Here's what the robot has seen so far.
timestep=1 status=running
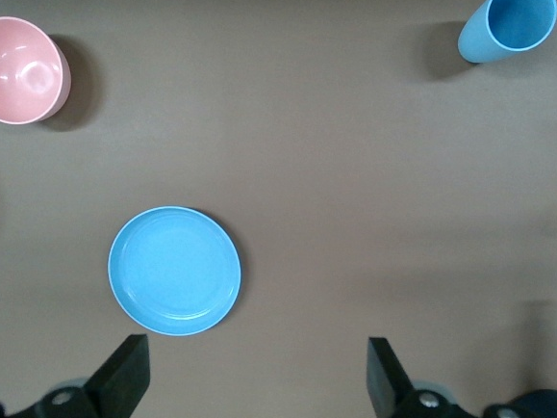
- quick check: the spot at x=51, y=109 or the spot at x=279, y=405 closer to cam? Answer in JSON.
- {"answer": "spot at x=51, y=109"}
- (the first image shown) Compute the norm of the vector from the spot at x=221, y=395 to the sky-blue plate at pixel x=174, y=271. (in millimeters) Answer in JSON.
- {"answer_mm": 218}
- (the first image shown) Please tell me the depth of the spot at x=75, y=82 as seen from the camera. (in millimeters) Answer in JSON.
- {"answer_mm": 541}
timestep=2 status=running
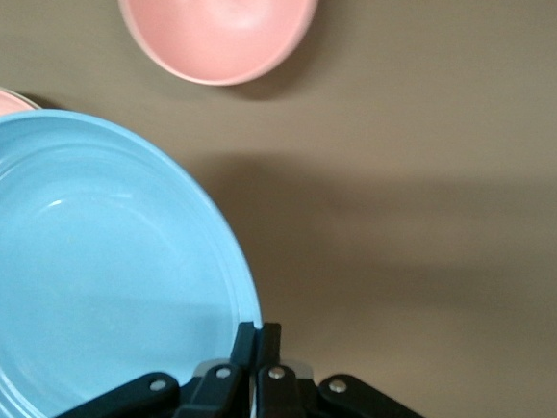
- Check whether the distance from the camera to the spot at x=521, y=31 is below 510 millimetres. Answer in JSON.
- {"answer": true}
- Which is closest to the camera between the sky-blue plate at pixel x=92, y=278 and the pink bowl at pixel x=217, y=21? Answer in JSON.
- {"answer": "sky-blue plate"}
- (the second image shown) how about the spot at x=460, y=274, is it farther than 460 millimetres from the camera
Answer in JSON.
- {"answer": false}
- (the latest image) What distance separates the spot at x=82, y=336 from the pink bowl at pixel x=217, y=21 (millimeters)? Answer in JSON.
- {"answer_mm": 242}
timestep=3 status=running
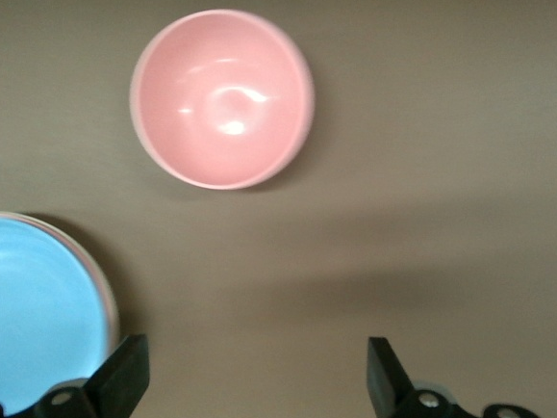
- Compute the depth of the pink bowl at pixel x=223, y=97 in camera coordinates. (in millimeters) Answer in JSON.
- {"answer_mm": 329}
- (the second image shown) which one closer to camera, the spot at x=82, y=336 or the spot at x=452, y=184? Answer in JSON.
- {"answer": "spot at x=82, y=336"}
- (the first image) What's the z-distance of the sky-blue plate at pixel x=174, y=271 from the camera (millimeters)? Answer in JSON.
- {"answer_mm": 570}
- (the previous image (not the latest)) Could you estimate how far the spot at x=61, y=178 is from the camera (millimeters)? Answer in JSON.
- {"answer_mm": 171}
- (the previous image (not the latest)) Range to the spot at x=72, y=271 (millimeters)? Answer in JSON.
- {"answer_mm": 181}
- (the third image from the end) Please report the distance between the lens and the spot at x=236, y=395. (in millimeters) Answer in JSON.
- {"answer_mm": 597}
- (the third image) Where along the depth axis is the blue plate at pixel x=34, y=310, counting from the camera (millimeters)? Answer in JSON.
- {"answer_mm": 349}
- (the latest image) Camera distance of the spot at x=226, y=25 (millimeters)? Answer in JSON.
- {"answer_mm": 294}
